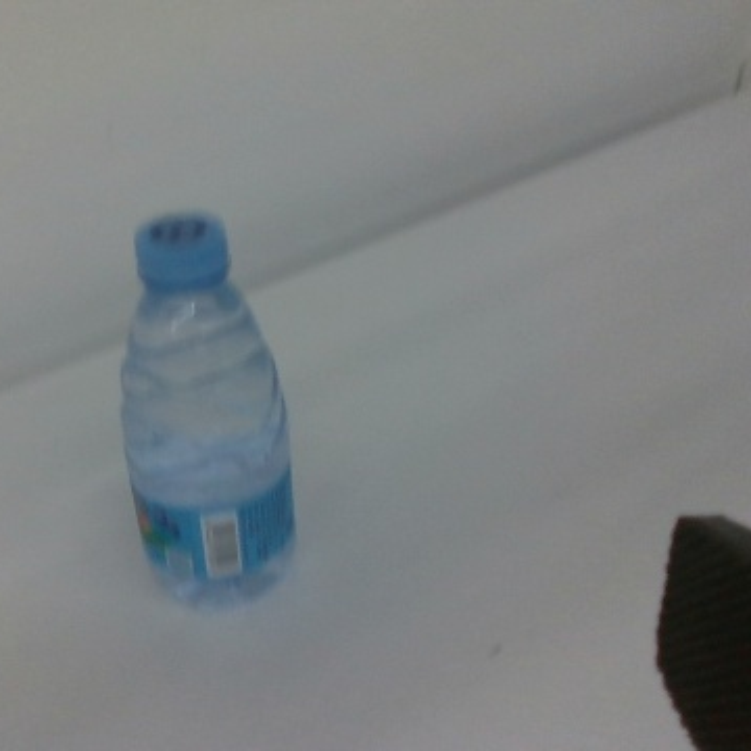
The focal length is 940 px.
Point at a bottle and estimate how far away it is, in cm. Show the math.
Location: (203, 403)
Opposite edges: (121, 420), (282, 399)
Size in the image = √((282 − 121)² + (420 − 399)²) = 162 px
Physical size ≈ 6.1 cm
Depth = focal length × physical size ÷ size in the image = 940 × 6.1 ÷ 162 = 35.4 cm
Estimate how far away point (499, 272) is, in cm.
58.8
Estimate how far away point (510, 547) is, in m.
0.401
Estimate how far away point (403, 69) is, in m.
0.634
